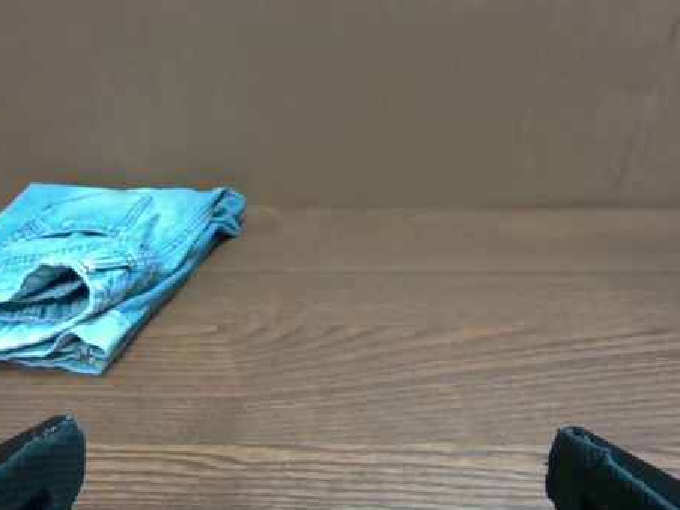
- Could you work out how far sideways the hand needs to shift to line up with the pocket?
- Left 21.4 centimetres.
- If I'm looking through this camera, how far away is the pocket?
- 47.7 centimetres.
